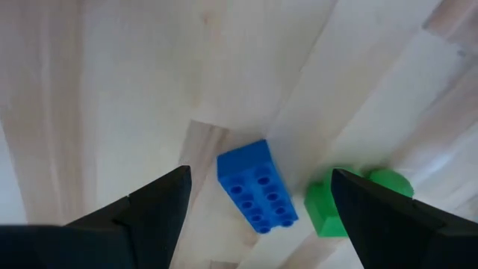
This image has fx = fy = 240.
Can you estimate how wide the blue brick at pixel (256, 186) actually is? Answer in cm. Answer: ~3.1 cm
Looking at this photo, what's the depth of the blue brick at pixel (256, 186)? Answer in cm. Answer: ~13.8 cm
